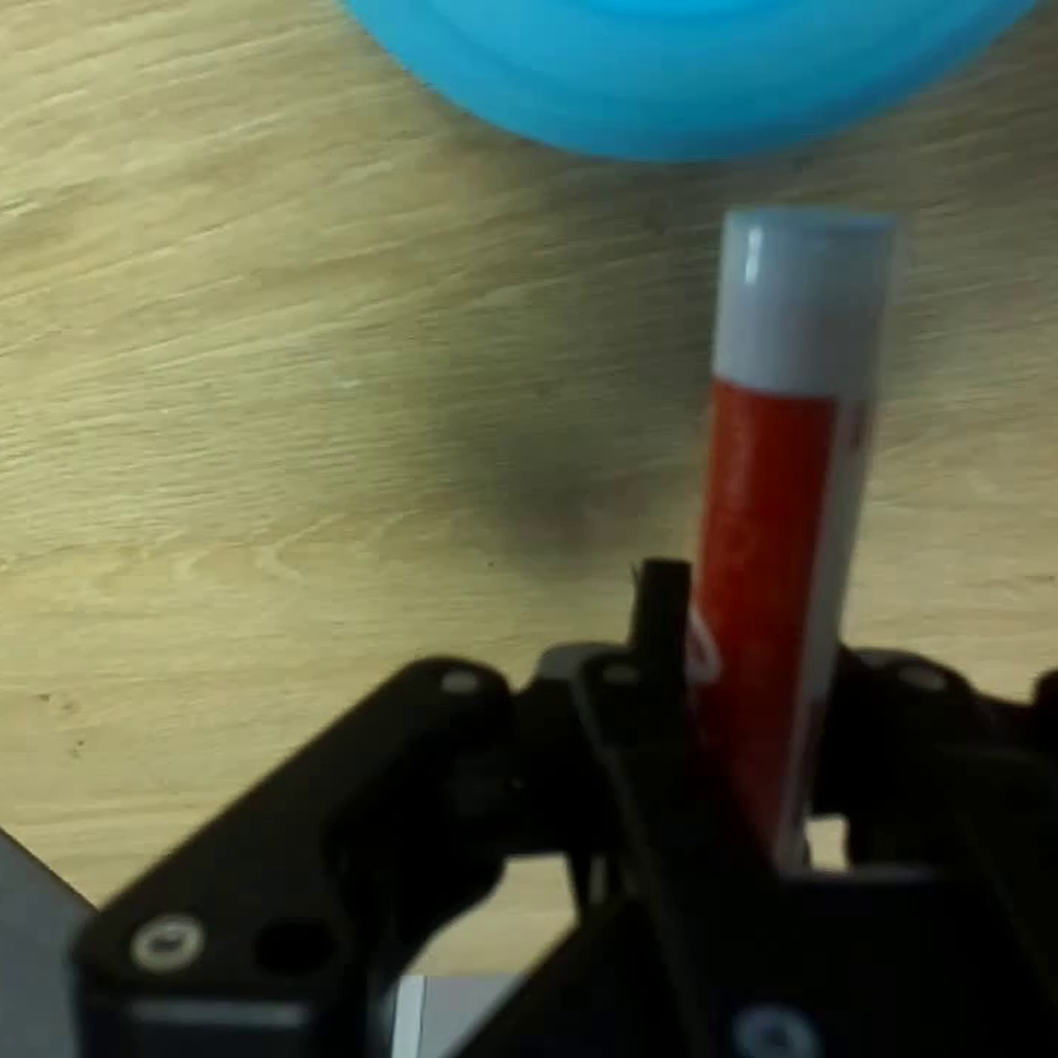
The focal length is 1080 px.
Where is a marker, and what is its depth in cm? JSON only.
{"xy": [776, 513], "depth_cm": 12.0}
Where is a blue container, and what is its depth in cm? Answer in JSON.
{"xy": [694, 87], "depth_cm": 13.0}
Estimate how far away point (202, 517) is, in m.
0.295
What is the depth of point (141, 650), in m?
0.341
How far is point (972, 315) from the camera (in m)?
0.236
